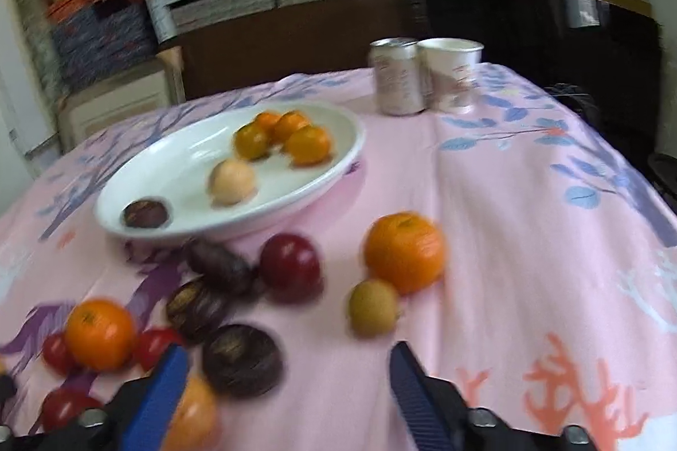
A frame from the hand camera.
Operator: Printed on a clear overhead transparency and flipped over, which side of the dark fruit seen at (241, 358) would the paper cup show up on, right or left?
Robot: Left.
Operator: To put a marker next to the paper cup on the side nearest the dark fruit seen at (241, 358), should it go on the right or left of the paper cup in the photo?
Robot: Left.
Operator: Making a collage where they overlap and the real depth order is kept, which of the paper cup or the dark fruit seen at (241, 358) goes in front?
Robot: The dark fruit.
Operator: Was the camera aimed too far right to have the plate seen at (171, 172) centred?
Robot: Yes.
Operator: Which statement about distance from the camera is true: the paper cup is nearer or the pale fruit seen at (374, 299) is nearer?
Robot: The pale fruit is nearer.
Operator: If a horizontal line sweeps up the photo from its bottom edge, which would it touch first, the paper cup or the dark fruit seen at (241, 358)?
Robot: The dark fruit.
